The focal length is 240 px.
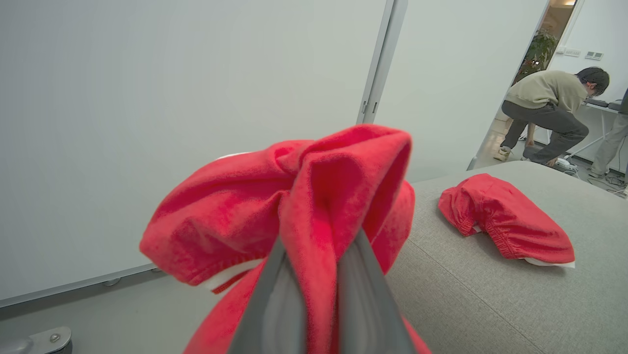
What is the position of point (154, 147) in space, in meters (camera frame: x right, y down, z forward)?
(-0.314, -0.042, 0.458)

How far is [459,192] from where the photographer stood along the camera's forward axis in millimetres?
440

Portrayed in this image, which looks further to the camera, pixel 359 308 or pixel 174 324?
pixel 174 324

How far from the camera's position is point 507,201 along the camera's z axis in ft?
1.276

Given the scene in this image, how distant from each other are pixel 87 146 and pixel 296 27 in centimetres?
45.3

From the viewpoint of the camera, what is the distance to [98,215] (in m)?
0.452

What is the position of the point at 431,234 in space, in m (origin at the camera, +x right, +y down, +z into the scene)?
(0.215, 0.120, 0.438)

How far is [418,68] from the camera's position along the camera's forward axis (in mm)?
772

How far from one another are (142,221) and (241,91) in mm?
356

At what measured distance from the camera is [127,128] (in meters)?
0.417

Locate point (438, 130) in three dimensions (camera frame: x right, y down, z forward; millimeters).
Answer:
(529, -166, 1019)

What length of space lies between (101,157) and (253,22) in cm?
37.3

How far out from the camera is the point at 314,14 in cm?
50.8

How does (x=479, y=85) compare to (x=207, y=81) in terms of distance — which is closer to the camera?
(x=207, y=81)

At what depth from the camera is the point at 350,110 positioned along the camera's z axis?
70.3cm

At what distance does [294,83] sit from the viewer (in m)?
0.562

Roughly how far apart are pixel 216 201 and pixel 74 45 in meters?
0.430

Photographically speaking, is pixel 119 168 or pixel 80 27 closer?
pixel 80 27

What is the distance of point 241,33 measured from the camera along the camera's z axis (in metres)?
0.448

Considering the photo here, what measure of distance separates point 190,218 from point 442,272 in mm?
414

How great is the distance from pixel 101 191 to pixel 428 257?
61.4 centimetres

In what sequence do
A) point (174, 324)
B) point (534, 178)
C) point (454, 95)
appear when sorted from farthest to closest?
point (454, 95), point (534, 178), point (174, 324)

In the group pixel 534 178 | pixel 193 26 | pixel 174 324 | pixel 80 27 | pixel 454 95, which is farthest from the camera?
pixel 454 95
